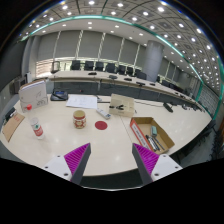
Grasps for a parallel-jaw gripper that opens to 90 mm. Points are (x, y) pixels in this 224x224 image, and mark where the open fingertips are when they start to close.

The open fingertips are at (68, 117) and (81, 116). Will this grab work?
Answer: No

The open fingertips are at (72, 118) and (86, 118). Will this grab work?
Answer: Yes

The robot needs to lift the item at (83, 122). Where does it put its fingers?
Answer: [[72, 118], [86, 117]]

